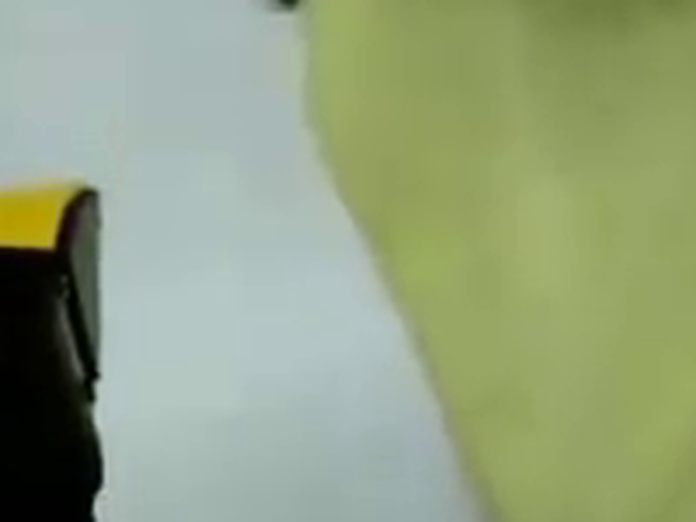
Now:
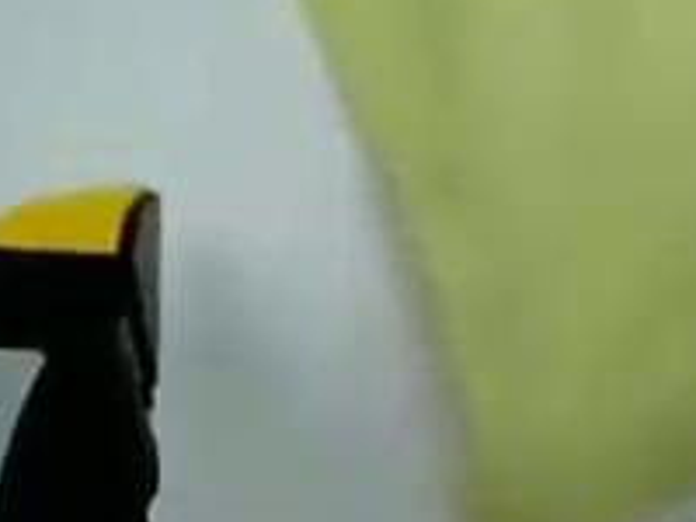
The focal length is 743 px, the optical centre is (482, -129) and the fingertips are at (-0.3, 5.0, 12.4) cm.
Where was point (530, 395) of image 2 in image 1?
out of view
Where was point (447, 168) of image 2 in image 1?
[505, 394]
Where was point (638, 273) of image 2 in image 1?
[685, 440]
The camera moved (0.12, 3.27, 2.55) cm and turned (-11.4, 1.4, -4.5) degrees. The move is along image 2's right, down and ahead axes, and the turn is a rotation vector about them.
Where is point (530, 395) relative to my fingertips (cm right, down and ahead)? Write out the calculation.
In image 1: out of view, so can't triangulate
Depth by eye ≈ 12.2 cm
Right of the camera ≈ 1.0 cm
Down from the camera ≈ 10.5 cm
Offset = (right, down, depth) − fingertips = (1.0, 10.5, 12.2) − (-0.3, 5.0, 12.4) = (1.3, 5.5, -0.2) cm
Is that point where the fingertips would close? no
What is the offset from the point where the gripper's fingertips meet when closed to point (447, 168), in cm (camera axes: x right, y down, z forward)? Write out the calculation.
In image 1: (505, 394)
Lens distortion: too large to triangulate
Depth by eye ≈ 15.1 cm
Right of the camera ≈ -0.8 cm
Down from the camera ≈ 6.4 cm
Offset = (right, down, depth) − fingertips = (-0.8, 6.4, 15.1) − (-0.3, 5.0, 12.4) = (-0.5, 1.4, 2.7) cm
Is that point where the fingertips would close? no
